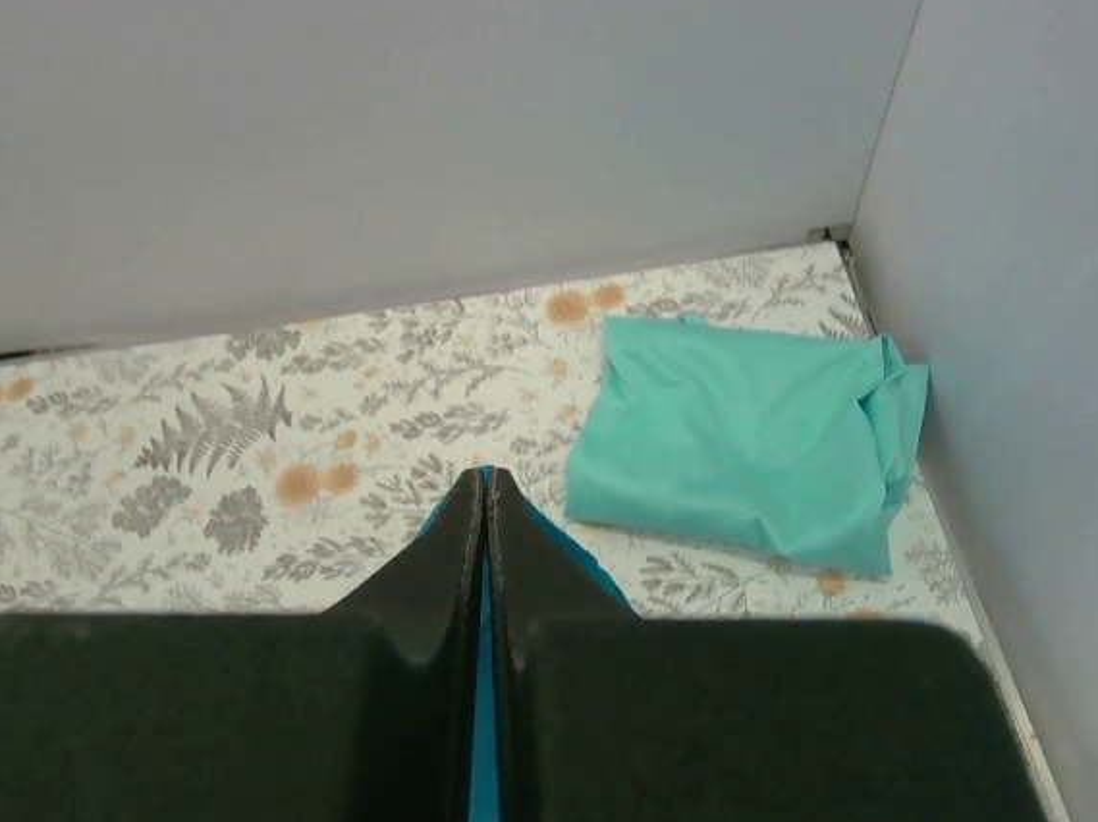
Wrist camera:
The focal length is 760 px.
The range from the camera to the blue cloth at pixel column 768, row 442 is 56.8cm.
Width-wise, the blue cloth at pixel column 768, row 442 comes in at 23.6cm.
